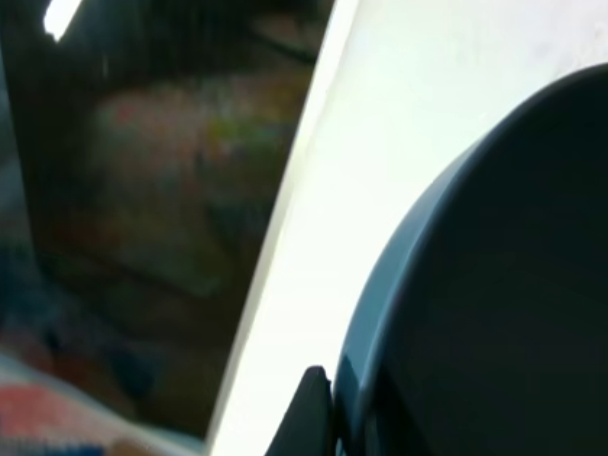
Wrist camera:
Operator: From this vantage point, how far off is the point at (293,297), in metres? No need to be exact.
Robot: 0.72 metres
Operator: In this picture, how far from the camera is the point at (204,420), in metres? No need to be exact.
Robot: 1.28 metres
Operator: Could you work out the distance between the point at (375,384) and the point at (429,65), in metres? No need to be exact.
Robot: 0.42 metres
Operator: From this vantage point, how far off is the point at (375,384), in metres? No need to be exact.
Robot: 0.08 metres
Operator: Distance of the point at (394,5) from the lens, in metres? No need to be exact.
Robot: 0.42 metres
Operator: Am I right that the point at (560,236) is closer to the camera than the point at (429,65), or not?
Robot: yep
